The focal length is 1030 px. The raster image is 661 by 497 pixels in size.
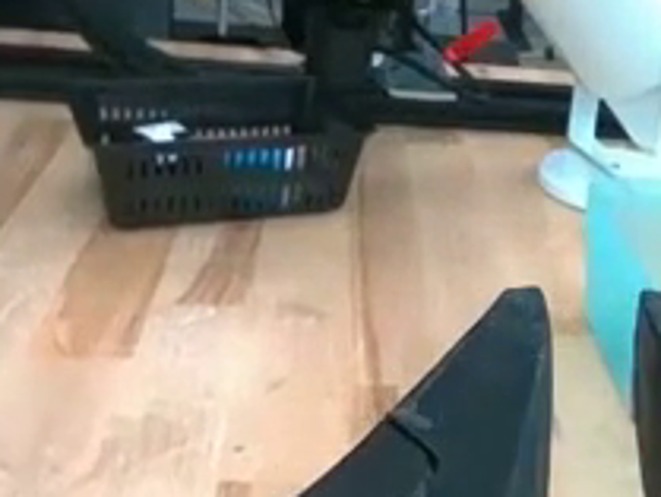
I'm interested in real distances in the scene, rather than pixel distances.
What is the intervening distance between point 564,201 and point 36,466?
1.203 feet

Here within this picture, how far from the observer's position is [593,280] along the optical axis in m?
0.485

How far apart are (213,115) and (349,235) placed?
14.3cm

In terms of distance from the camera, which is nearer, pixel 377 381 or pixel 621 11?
pixel 377 381

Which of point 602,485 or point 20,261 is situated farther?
point 20,261

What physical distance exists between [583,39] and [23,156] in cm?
34.4

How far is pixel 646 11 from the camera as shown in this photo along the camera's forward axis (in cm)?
56.1

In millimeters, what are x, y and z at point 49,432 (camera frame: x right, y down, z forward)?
(-101, 67, 411)

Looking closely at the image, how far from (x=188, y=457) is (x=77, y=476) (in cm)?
3.8

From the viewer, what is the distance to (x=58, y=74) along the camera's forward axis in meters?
0.761

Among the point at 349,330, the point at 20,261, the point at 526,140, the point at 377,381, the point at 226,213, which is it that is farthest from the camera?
the point at 526,140

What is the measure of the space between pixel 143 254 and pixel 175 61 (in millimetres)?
265

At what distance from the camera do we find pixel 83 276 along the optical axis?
20.59 inches

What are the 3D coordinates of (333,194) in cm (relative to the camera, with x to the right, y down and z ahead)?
(0.4, -3.1, 60.0)

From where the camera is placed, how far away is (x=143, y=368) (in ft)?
1.480

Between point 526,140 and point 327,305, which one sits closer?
point 327,305

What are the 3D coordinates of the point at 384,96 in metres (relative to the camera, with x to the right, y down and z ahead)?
(0.040, -0.109, 0.739)

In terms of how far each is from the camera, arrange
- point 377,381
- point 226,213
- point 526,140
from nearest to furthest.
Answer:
point 377,381
point 226,213
point 526,140

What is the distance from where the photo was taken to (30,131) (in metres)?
0.702

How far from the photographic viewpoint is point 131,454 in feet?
1.312

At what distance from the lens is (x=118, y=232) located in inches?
22.41

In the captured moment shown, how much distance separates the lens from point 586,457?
1.317 ft

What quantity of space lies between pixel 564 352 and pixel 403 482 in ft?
1.381
